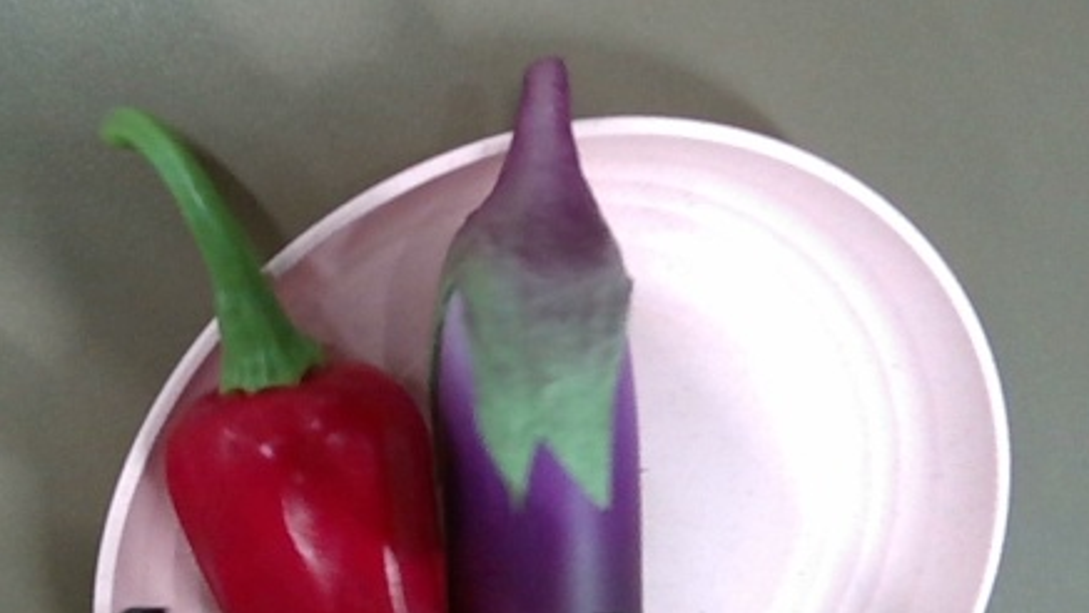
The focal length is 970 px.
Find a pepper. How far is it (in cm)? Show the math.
Location: (297, 469)
Edges: (180, 518), (435, 472)
Size in the image = √((435 - 180)² + (518 - 472)²) = 259 px
True size ≈ 4.3 cm
Distance = focal length × true size / size in the image = 970 × 4.3 / 259 = 16.1 cm
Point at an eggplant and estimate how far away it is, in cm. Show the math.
Location: (537, 414)
Edges: (444, 489), (638, 480)
Size in the image = √((638 - 444)² + (489 - 480)²) = 194 px
True size ≈ 3.4 cm
Distance = focal length × true size / size in the image = 970 × 3.4 / 194 = 17.0 cm
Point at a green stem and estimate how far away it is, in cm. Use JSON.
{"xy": [270, 352], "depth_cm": 15.5}
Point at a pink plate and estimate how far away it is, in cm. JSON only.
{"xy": [818, 382], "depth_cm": 22.4}
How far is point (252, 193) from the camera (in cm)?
18.7
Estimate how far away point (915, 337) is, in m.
0.210
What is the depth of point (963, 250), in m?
0.230
